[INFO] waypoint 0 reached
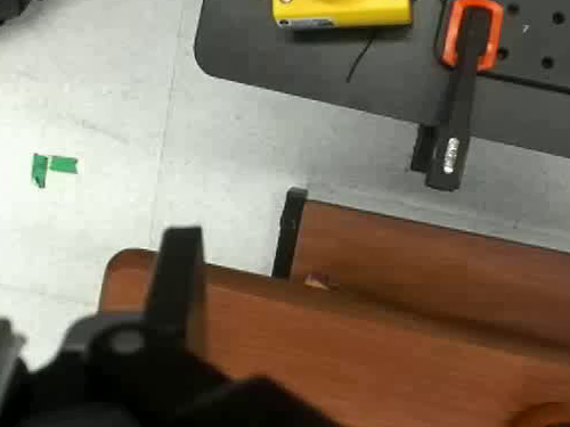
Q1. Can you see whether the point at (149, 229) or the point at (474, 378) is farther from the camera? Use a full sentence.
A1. When the point at (149, 229) and the point at (474, 378) are compared by camera distance, the farther is the point at (149, 229).

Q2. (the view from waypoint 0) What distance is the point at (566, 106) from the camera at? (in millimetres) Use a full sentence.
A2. The point at (566, 106) appears at a camera distance of 511 mm.

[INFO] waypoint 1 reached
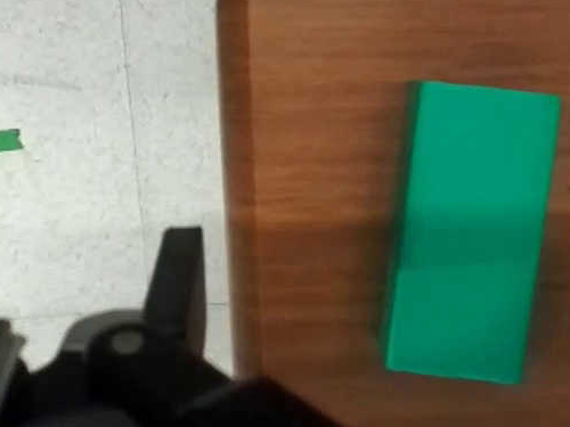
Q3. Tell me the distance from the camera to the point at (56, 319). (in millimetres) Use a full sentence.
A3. The camera is separated from the point at (56, 319) by 990 mm.

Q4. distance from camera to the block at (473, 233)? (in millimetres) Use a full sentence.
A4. Measured from the camera, the block at (473, 233) is 167 mm away.

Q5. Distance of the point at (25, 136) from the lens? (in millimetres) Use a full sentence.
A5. From the viewpoint of this photo, the point at (25, 136) is 952 mm away.

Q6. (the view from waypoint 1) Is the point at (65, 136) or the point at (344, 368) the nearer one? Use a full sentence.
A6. Between the point at (65, 136) and the point at (344, 368), the one more in the foreground is the point at (344, 368).

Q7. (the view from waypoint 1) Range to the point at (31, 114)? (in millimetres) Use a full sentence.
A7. The point at (31, 114) lies at roughly 948 mm from the camera.

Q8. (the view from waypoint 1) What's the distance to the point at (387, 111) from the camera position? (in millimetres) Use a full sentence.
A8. The camera sees the point at (387, 111) at a depth of 183 mm.

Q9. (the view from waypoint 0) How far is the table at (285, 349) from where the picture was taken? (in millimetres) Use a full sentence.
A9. Relative to the camera, the table at (285, 349) sits at a depth of 476 mm.

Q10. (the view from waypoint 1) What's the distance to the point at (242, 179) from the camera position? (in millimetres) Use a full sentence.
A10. The estimated depth of the point at (242, 179) from the camera is 188 mm.

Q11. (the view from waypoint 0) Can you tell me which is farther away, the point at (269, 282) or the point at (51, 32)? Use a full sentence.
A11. Of the two, the point at (269, 282) and the point at (51, 32), the farther is the point at (51, 32).

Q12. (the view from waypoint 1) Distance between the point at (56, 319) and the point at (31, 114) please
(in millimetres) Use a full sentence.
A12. The distance separating the point at (56, 319) and the point at (31, 114) is roughly 242 mm.

